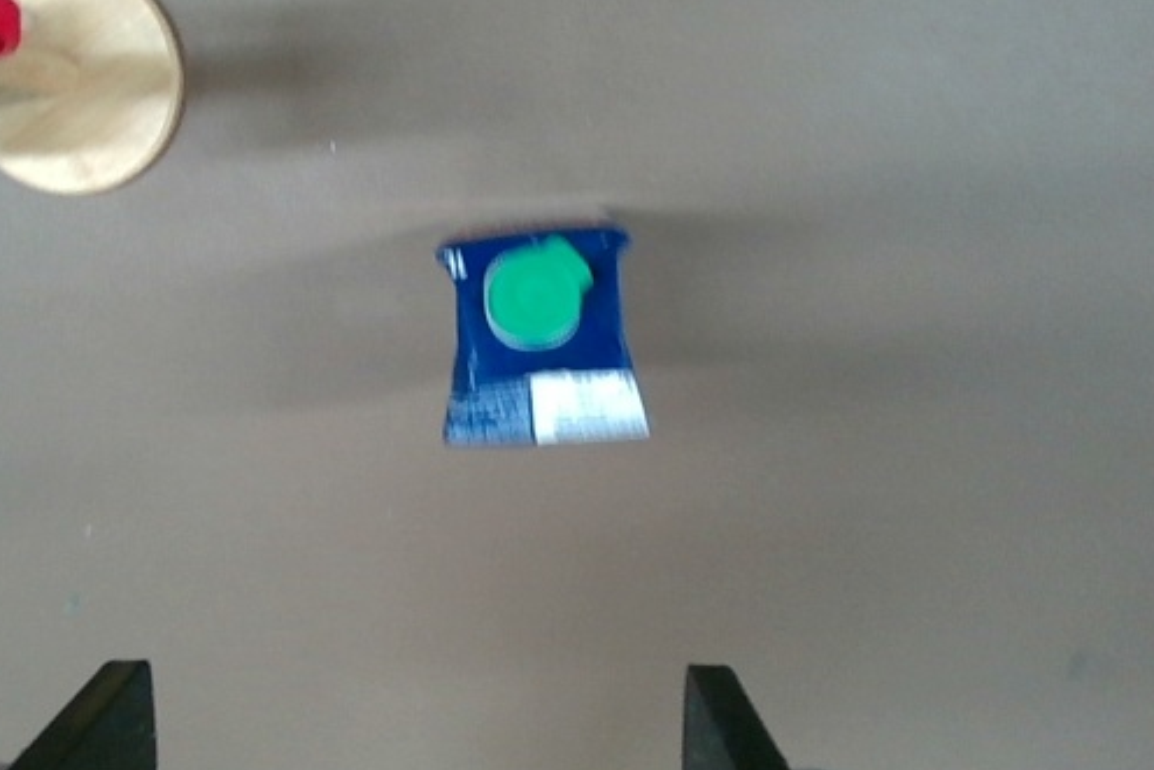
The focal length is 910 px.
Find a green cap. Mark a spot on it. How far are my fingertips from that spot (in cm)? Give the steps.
Where the fingertips would meet: pixel (418, 718), depth ≈ 16.4 cm
Green cap: pixel (538, 287), depth ≈ 30.5 cm
Ahead = object depth − fingertip depth = 30.5 − 16.4 = 14.1 cm
Right of the fingertips ≈ 3.2 cm
Down from the fingertips ≈ -9.3 cm
Straight-line distance = √(ahead² + right² + down²) = √(14.1² + 3.2² + (-9.3)²) = 17.2 cm
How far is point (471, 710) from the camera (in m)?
0.570
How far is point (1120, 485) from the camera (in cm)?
52.4
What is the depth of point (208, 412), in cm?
52.8
